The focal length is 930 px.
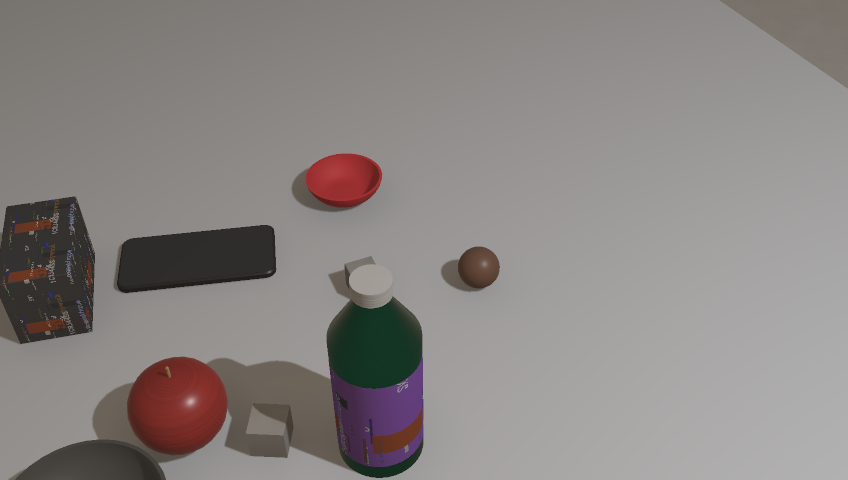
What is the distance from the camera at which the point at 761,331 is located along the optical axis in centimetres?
84.8

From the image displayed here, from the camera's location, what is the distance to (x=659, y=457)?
74.8 cm

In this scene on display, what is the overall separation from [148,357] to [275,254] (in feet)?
0.535

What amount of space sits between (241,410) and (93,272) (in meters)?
0.234

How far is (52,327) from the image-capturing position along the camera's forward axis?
0.838 metres

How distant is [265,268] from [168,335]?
0.368 feet

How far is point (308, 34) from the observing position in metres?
1.250

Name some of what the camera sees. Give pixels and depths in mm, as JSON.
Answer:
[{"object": "phone", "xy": [197, 258], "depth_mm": 913}, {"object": "ball", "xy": [478, 267], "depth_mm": 864}]

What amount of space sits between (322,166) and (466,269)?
0.747 ft

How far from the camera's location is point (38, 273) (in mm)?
802

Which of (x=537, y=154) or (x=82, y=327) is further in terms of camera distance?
(x=537, y=154)

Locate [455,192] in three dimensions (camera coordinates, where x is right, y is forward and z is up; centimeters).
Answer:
(3.4, 100.0, 5.1)

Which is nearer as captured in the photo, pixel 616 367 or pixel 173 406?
pixel 173 406

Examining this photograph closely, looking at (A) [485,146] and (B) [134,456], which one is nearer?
(B) [134,456]

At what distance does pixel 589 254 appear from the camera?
0.926 meters

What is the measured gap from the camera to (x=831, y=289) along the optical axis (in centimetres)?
88.7

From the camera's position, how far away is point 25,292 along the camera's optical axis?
805mm

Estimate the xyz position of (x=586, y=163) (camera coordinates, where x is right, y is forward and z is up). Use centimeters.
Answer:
(18.0, 103.6, 8.5)
